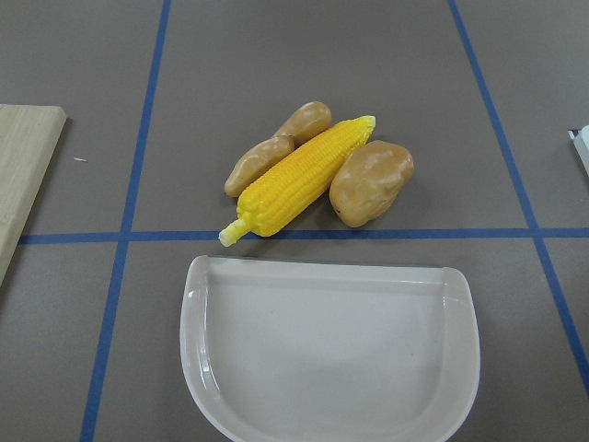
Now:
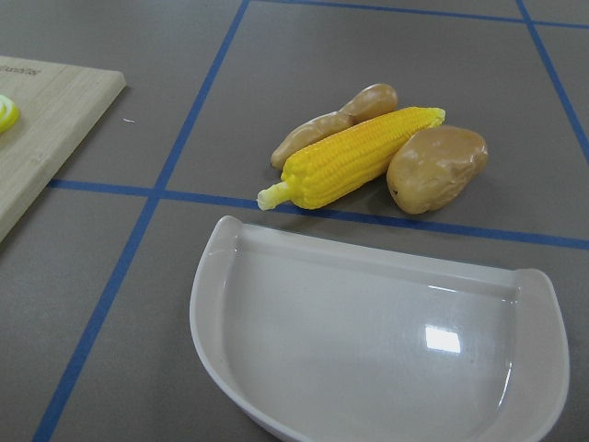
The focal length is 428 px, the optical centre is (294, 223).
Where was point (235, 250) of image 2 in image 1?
[208, 286]
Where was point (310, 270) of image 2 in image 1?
[274, 293]
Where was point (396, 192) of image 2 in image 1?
[339, 212]
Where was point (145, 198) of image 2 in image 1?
[115, 243]
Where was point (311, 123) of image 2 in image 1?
[256, 151]
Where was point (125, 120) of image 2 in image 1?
[76, 159]
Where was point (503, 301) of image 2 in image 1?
[433, 297]
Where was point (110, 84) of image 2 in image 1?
[52, 122]
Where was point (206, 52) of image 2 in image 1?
[140, 65]
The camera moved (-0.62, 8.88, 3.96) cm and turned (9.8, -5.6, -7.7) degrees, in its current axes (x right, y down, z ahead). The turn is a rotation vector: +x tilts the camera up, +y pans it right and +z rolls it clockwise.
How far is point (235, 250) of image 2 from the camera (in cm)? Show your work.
Same point in image 1: (208, 286)
Lens distortion: small
Corrected for the turn = (208, 286) rotated by (-9.8, 5.6, 7.7) degrees = (236, 352)
Shift in y = 352 - 250 = 102 px
Pixels from centre = 352 - 223 = 129 px
Depth = (focal length * move down - pixels from centre * move ahead) / shift = (428 * 8.88 - 129 * 3.96) / 102 = (3800.64 - 510.84) / 102 = 3289.8 / 102 = 32.3 cm
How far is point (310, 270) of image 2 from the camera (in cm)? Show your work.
Same point in image 1: (274, 293)
Lens distortion: small
Corrected for the turn = (274, 293) rotated by (-9.8, 5.6, 7.7) degrees = (301, 370)
Shift in y = 370 - 270 = 100 px
Pixels from centre = 370 - 223 = 147 px
Depth = (focal length * move down - pixels from centre * move ahead) / shift = (428 * 8.88 - 147 * 3.96) / 100 = (3800.64 - 582.12) / 100 = 3218.52 / 100 = 32.2 cm
